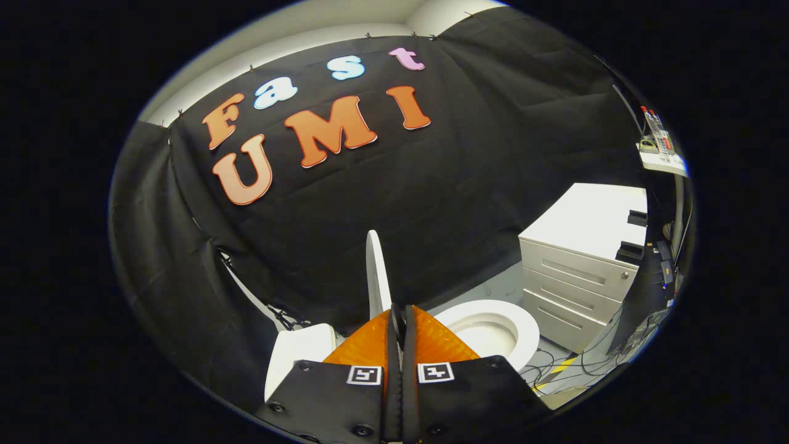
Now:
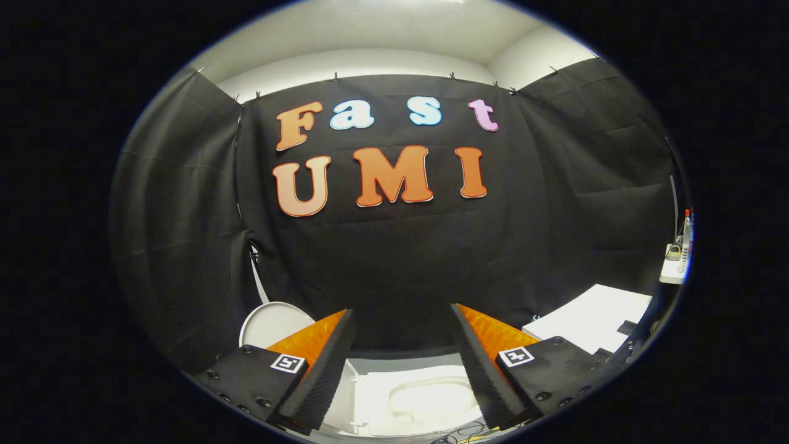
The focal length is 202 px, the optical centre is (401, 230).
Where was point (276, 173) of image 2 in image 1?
[216, 171]
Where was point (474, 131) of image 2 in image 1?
[401, 73]
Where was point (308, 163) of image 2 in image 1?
[243, 147]
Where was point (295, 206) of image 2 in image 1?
[244, 193]
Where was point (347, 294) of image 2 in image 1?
[327, 263]
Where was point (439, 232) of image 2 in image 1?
[394, 171]
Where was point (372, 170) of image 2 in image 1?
[308, 130]
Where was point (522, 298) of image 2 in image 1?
[504, 216]
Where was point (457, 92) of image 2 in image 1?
[376, 46]
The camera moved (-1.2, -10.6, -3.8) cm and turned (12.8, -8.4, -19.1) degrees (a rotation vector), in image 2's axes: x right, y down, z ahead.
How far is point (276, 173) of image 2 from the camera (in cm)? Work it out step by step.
Same point in image 1: (216, 171)
Lens distortion: too large to triangulate
Depth by eye ≈ 96.2 cm
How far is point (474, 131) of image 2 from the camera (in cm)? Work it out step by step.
Same point in image 1: (401, 73)
Lens distortion: too large to triangulate
Depth by eye ≈ 107.6 cm
